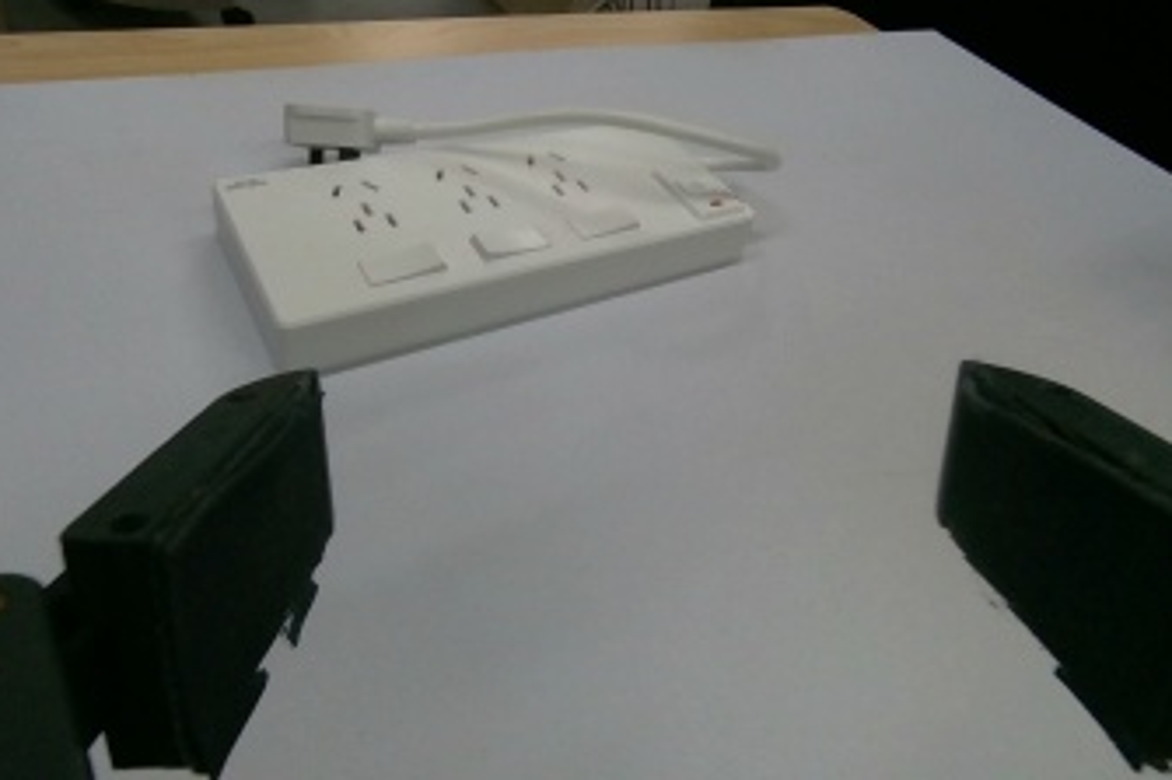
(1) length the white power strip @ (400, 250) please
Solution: 210 mm
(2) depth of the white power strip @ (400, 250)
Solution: 275 mm
